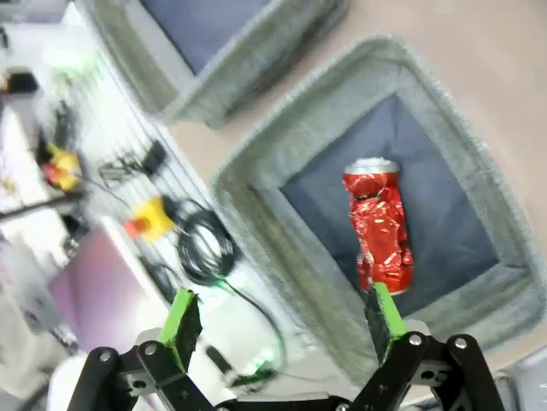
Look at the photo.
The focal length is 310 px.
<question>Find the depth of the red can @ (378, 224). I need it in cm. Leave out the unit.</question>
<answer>26.6</answer>
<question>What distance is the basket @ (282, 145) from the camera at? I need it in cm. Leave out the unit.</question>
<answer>32.0</answer>
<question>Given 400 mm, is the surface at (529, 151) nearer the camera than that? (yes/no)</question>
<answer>Yes</answer>
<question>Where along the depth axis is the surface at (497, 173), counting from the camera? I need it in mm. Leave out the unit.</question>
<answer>183</answer>
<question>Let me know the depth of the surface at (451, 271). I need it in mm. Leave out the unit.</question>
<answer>281</answer>
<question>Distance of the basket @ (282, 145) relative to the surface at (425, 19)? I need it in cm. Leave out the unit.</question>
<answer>20.1</answer>
